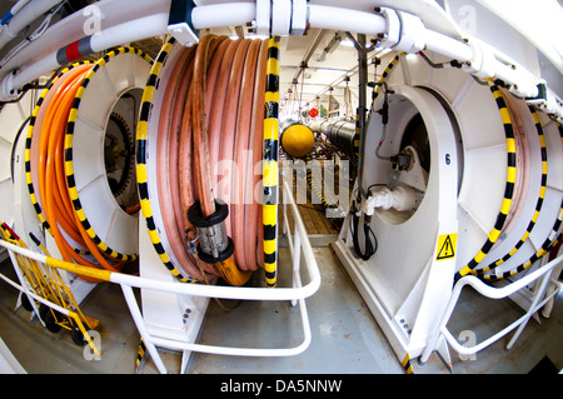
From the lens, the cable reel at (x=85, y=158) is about 2.71 metres away.
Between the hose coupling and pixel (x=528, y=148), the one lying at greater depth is pixel (x=528, y=148).
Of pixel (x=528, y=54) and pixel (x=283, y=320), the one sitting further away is pixel (x=283, y=320).
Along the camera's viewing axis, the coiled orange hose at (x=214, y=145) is 1.90 metres out.
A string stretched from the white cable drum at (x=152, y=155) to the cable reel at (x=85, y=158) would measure 1.35 metres.
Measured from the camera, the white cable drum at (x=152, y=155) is 1.94 metres away.
